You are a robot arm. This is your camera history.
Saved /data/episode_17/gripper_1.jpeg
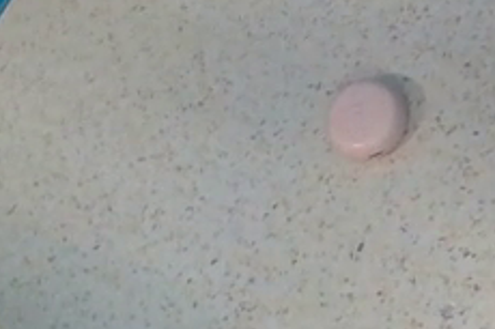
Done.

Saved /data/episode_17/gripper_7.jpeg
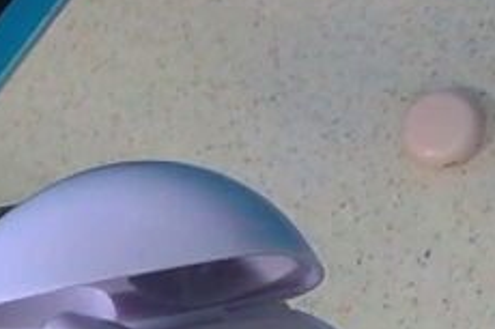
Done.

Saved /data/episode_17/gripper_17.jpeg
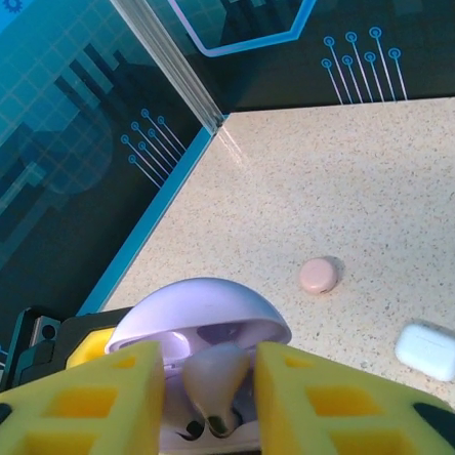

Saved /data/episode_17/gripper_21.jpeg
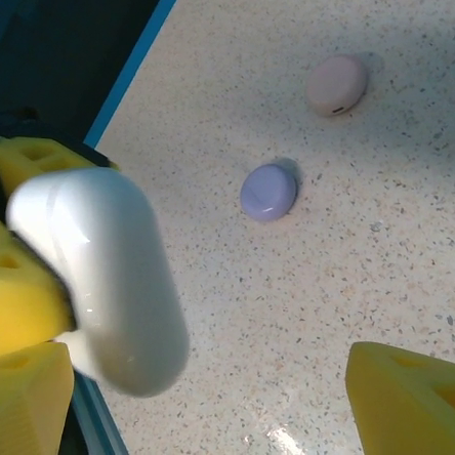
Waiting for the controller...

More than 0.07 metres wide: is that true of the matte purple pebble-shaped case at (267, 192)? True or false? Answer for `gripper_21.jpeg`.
False
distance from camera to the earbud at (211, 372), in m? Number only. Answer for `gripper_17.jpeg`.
0.089
